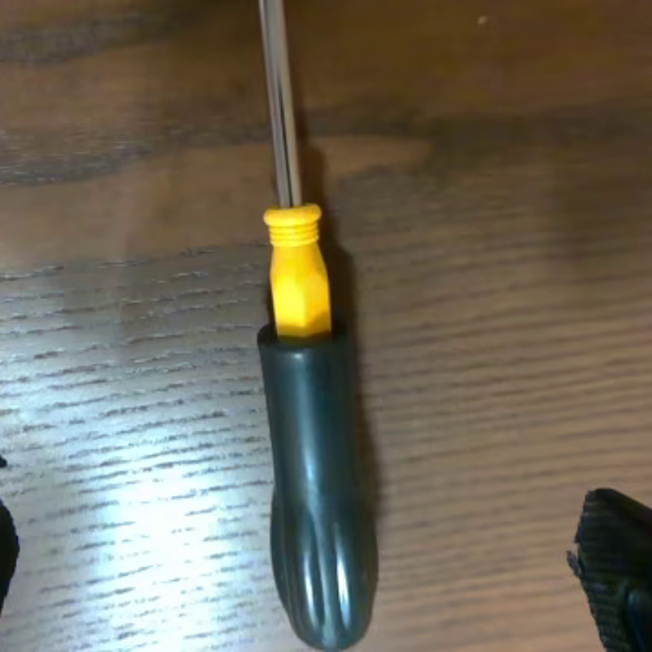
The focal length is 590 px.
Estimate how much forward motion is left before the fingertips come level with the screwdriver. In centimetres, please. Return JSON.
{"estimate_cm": 2.0}
